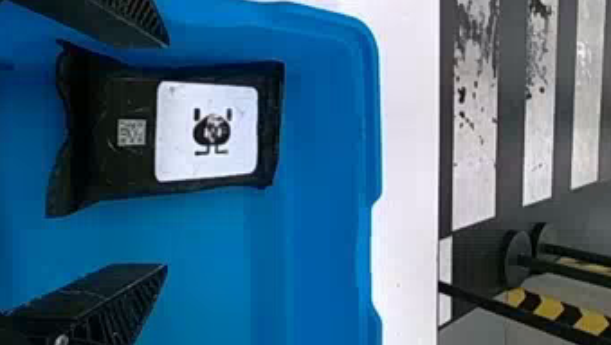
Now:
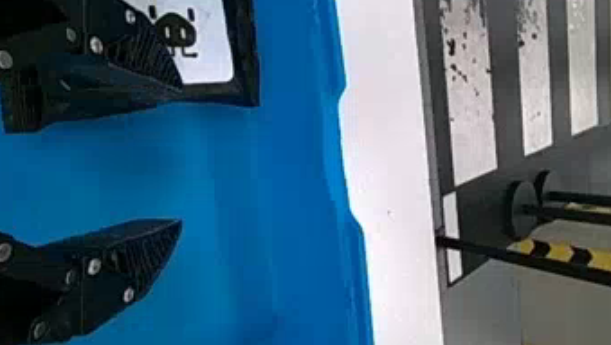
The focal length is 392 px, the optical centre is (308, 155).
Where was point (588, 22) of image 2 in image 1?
[595, 80]
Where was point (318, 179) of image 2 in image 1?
[346, 270]
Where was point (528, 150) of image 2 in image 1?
[527, 201]
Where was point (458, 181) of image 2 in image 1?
[456, 226]
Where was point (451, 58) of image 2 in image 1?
[460, 106]
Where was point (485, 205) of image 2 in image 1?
[481, 252]
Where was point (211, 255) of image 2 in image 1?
[240, 324]
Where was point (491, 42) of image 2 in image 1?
[499, 93]
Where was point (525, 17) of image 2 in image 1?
[534, 71]
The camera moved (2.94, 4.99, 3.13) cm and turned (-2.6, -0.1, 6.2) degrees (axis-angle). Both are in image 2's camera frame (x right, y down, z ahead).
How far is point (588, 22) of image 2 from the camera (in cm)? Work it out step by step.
Same point in image 1: (595, 80)
Lens distortion: small
Corrected for the turn = (595, 80) rotated by (2.6, 0.1, -6.2) degrees = (589, 30)
Disparity in y = 30 - 22 = 8 px, too small to triangulate
Estimated depth: about 283.3 cm
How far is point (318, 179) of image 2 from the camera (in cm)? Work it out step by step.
Same point in image 1: (346, 270)
Lens distortion: small
Corrected for the turn = (346, 270) rotated by (2.6, 0.1, -6.2) degrees = (357, 246)
Disparity in y = 246 - 179 = 67 px
Pixels from centre = 246 - 155 = 91 px
Depth = (focal length * move down - pixels from centre * move ahead) / disparity = (392 * 4.99 - 91 * 3.13) / 67 = (1956.08 - 284.83) / 67 = 1671.25 / 67 = 24.9 cm
